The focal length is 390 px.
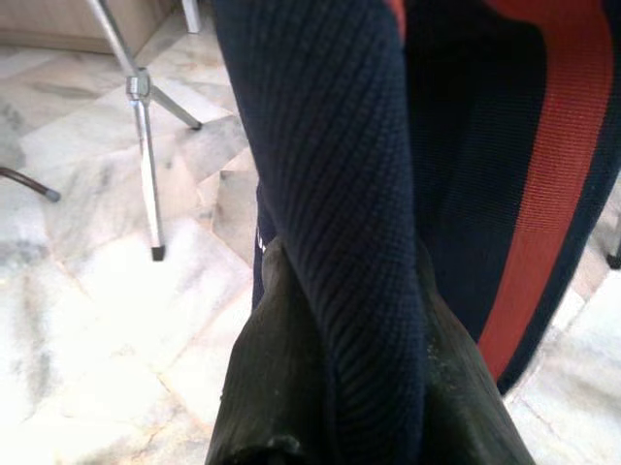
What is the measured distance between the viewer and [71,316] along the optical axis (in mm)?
780

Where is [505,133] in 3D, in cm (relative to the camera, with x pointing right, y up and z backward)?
(4.6, 2.4, -9.2)

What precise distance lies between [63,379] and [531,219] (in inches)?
33.40

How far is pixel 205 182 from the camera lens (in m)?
0.972

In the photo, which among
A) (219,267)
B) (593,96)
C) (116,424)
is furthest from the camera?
(219,267)

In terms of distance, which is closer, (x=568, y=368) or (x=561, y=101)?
(x=561, y=101)

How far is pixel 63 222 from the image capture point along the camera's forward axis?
0.901m

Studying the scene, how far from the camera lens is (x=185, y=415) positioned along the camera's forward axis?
27.33 inches

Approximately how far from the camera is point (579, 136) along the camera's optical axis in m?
0.086

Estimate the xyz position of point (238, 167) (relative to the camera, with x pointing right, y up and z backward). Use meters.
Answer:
(-0.188, 0.176, -1.002)

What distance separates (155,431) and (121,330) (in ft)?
0.673

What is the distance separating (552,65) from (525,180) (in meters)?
0.025

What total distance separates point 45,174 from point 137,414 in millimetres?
661

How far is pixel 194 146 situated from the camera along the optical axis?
104.2 cm

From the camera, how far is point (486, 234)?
100 millimetres

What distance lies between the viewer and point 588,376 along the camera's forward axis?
0.745m

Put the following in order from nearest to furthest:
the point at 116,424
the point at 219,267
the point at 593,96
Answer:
1. the point at 593,96
2. the point at 116,424
3. the point at 219,267

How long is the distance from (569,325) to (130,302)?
0.902 metres

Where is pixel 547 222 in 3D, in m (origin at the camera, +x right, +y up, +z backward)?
(0.057, 0.003, -0.093)

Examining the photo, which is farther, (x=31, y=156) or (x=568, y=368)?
(x=31, y=156)

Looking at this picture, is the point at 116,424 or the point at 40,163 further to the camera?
the point at 40,163

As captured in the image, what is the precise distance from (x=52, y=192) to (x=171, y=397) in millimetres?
580

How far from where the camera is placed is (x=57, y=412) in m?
0.686
